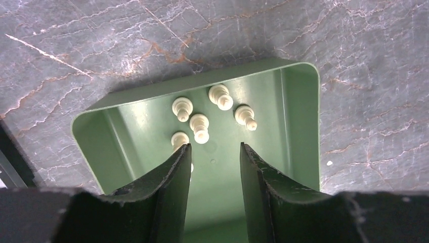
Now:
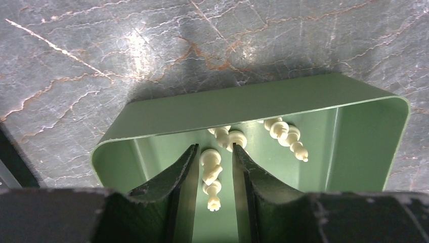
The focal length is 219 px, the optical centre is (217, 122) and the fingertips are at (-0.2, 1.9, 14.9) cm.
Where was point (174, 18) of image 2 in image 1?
[136, 24]
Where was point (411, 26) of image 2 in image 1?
[327, 16]
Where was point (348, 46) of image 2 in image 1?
[280, 35]
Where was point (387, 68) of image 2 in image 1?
[317, 51]
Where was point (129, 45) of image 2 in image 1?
[102, 47]
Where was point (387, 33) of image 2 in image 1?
[309, 23]
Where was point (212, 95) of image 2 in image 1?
[172, 81]
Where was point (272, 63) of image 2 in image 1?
[220, 53]
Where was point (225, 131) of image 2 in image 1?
[188, 112]
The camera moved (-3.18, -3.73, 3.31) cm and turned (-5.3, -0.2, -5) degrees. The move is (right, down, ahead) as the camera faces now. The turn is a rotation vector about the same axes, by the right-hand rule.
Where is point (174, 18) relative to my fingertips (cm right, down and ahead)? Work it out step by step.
In image 1: (136, 24)
Lens distortion: small
Without the rotation = (136, 24) rotated by (5.3, 0.2, 5) degrees = (143, -8)
Disparity in x = 143 - 174 = -31 px
Pixels from centre = 143 - 217 = -74 px
Depth = (focal length * move right - pixels from centre * move ahead) / disparity = (219 * (-3.18) - (-74) * 3.31) / (-31) = (-696.42 - (-244.94)) / (-31) = -451.48 / (-31) = 14.6 cm
Right of the camera = (x - centre x) * depth / focal length = (174 - 217) * 14.6 / 219 = -2.9 cm
Down from the camera = (y - centre y) * depth / focal length = (18 - 122) * 14.6 / 219 = -6.9 cm
From the fingertips = (right, down, depth) - fingertips = (-2.9, -6.9, 14.6) - (-0.2, 1.9, 14.9) = (-2.7, -8.8, -0.3) cm
If I closed now, would that point be between the fingertips? no
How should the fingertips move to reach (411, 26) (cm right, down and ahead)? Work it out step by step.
In image 1: (327, 16)
Lens distortion: small
Without the rotation = (327, 16) rotated by (5.3, 0.2, 5) degrees = (344, 0)
Disparity in x = 344 - 411 = -67 px
Pixels from centre = 344 - 217 = 127 px
Depth = (focal length * move right - pixels from centre * move ahead) / disparity = (219 * (-3.18) - 127 * 3.31) / (-67) = (-696.42 - 420.37) / (-67) = -1116.79 / (-67) = 16.7 cm
Right of the camera = (x - centre x) * depth / focal length = (411 - 217) * 16.7 / 219 = 14.8 cm
Down from the camera = (y - centre y) * depth / focal length = (26 - 122) * 16.7 / 219 = -7.3 cm
From the fingertips = (right, down, depth) - fingertips = (14.8, -7.3, 16.7) - (-0.2, 1.9, 14.9) = (15.0, -9.2, 1.8) cm
If I closed now, would that point be between the fingertips? no
